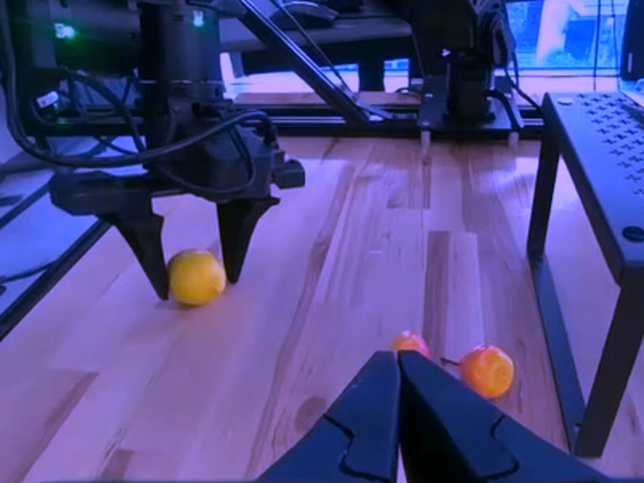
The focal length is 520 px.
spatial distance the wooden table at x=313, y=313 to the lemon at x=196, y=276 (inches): 3.7
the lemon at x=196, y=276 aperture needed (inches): 1.7
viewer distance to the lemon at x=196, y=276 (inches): 15.6
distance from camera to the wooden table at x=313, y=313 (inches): 15.7
